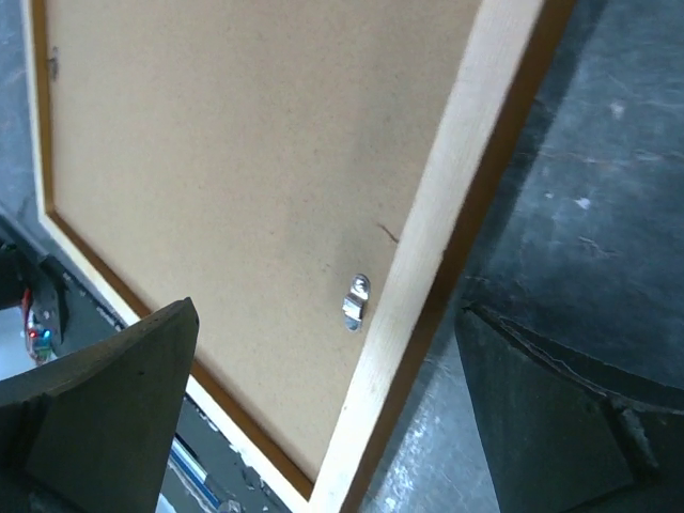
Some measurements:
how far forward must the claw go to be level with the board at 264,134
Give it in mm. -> Still 80 mm.
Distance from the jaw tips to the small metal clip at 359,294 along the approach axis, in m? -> About 0.018 m, forward only.
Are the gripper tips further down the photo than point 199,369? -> No.
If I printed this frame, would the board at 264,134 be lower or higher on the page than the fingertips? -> In the frame, the board at 264,134 appears higher than the fingertips.
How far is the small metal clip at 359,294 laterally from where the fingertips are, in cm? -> My estimate is 1.3 cm right.
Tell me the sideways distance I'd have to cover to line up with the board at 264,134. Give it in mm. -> It comes to 26 mm left.
